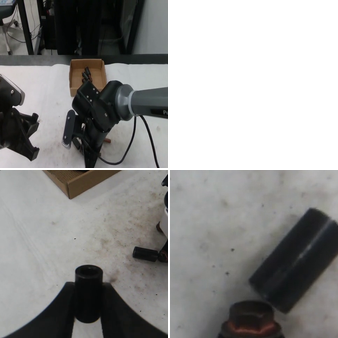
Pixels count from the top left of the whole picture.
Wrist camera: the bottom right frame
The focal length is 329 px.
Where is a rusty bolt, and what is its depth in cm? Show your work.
Pixel: (250, 321)
Edge pixels: (225, 321), (275, 321)
Span in the image = 275 - 225 = 50 px
Real span ~ 1.7 cm
Distance = focal length * real span / span in the image = 329 * 1.7 / 50 = 11.2 cm
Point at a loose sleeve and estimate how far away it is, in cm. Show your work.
Pixel: (300, 260)
Edge pixels: (265, 300), (332, 220)
Span in the image = sqrt((332 - 265)**2 + (300 - 220)**2) = 104 px
Real span ~ 3.4 cm
Distance = focal length * real span / span in the image = 329 * 3.4 / 104 = 10.8 cm
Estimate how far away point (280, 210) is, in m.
0.118
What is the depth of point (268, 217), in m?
0.118
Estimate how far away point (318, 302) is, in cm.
12.5
